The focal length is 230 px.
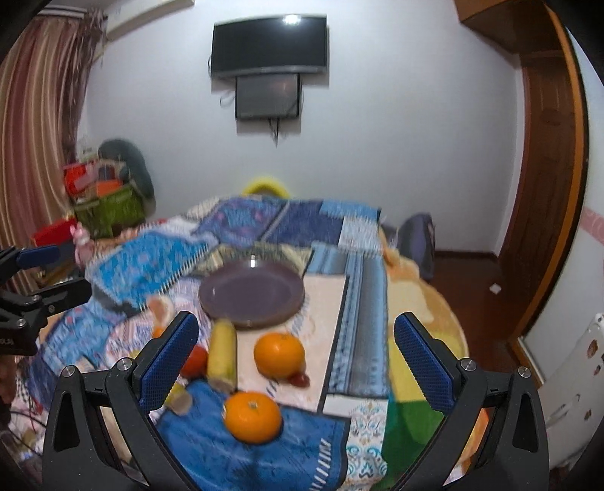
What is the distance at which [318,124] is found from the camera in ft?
4.27

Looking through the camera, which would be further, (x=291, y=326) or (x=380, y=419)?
(x=291, y=326)

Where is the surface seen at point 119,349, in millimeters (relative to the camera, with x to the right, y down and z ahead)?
(-269, 152, 258)

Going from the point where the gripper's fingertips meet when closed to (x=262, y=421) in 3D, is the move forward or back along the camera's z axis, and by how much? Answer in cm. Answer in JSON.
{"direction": "forward", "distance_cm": 5.6}

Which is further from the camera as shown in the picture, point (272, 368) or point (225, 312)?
point (225, 312)

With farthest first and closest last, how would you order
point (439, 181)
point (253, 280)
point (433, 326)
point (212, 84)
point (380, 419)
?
point (439, 181) → point (212, 84) → point (253, 280) → point (433, 326) → point (380, 419)

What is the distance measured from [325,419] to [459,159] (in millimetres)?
1808

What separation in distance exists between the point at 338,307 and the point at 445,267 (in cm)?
162.3

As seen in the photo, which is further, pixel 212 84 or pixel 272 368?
pixel 212 84

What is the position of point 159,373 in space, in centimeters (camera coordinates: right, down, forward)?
(-5.2, 4.7, 6.9)

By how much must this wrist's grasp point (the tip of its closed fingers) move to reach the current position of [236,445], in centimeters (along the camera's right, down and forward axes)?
(-6.2, 17.1, 4.8)

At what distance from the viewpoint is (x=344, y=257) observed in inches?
22.44

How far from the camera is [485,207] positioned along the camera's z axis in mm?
1445

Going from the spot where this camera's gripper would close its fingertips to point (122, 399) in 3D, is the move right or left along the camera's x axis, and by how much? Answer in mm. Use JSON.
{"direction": "left", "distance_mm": 54}

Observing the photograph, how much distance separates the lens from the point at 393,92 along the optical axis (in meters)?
1.15

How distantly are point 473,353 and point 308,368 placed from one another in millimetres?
1161

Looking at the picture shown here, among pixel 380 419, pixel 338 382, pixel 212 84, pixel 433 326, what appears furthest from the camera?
pixel 212 84

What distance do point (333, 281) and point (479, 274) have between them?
5.788 feet

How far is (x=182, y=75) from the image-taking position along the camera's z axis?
1139 millimetres

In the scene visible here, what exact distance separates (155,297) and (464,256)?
2183mm

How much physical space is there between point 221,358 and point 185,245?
38.6 centimetres

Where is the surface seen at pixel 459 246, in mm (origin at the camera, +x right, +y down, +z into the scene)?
(1409, -31, 1636)

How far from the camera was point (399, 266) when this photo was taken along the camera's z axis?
574 millimetres

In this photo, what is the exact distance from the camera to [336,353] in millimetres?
315

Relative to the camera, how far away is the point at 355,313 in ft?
1.27

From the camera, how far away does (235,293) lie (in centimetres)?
41.9

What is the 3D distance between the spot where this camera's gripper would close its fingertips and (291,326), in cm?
25.0
